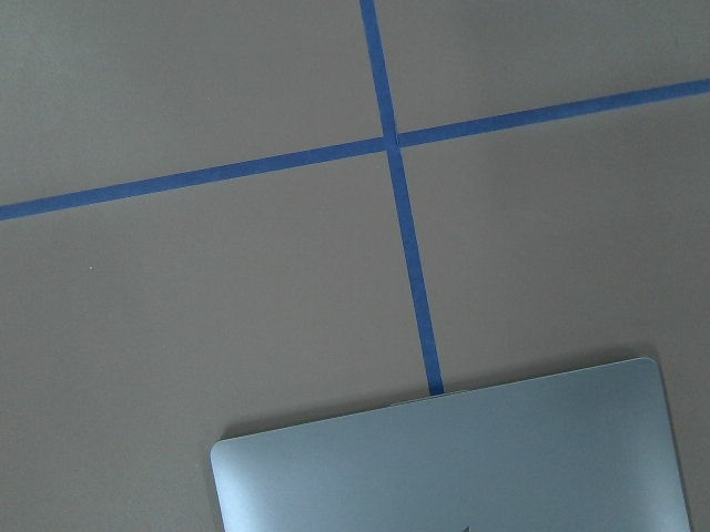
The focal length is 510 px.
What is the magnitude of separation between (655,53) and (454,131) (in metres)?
0.15

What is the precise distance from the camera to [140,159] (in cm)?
36.8

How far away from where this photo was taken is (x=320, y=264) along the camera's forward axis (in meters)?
0.37

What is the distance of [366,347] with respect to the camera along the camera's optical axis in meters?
0.36

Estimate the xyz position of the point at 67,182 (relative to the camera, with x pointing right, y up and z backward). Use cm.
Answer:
(-20.7, 6.2, -36.9)

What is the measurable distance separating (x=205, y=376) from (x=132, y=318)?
6.7cm

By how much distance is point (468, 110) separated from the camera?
363mm

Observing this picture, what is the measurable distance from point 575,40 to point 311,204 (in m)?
0.22

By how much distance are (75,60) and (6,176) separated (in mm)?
98

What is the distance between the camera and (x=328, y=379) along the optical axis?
1.201 feet

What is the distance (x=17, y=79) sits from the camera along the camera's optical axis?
0.37 m

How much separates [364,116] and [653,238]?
0.22m

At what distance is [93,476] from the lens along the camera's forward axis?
0.37 meters

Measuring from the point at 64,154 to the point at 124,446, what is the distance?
0.21 m

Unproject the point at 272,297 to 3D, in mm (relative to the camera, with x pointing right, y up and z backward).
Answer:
(-59, -21, -367)

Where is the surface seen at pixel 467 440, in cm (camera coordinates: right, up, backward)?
(7.8, -12.0, -35.8)

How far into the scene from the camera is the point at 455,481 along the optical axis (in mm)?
358

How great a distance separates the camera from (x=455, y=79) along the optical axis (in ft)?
1.19
